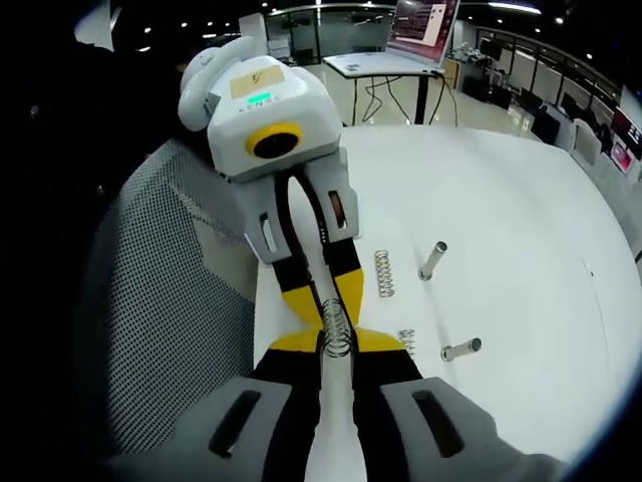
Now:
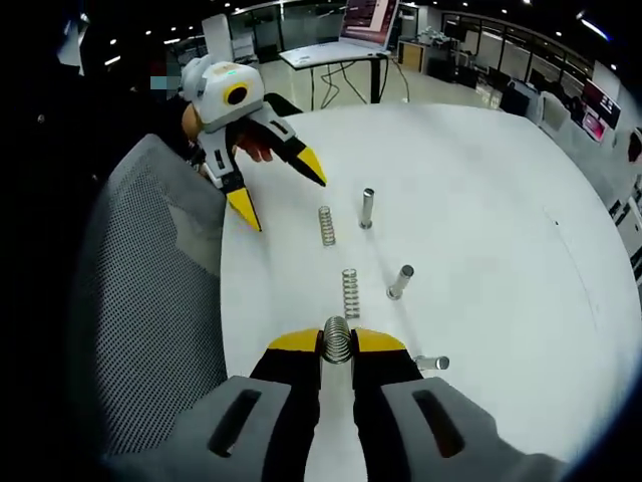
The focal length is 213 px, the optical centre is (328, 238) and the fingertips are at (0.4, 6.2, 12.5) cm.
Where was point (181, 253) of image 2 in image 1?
[209, 272]
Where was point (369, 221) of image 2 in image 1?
[430, 273]
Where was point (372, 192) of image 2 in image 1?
[445, 247]
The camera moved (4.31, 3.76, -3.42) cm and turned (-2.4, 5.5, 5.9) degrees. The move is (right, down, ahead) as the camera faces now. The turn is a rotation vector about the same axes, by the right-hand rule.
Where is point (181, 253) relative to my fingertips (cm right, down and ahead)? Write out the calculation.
In image 1: (209, 272)
Lens distortion: too large to triangulate
Estimated depth ≈ 22.6 cm
Right of the camera ≈ -19.1 cm
Down from the camera ≈ 2.0 cm
From the fingertips = (right, down, depth) − fingertips = (-19.1, 2.0, 22.6) − (0.4, 6.2, 12.5) = (-19.5, -4.2, 10.1) cm
Would the fingertips close on that exact spot? no
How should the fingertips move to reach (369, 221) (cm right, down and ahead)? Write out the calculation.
In image 1: (430, 273)
Lens distortion: too large to triangulate
Estimated depth ≈ 25.4 cm
Right of the camera = (x − centre x) × depth / focal length = (369 − 328) × 25.4 / 213 = 4.9 cm
Down from the camera = (y − centre y) × depth / focal length = (221 − 238) × 25.4 / 213 = -2.0 cm
From the fingertips = (right, down, depth) − fingertips = (4.9, -2.0, 25.4) − (0.4, 6.2, 12.5) = (4.5, -8.2, 12.9) cm
Would the fingertips close on that exact spot? no
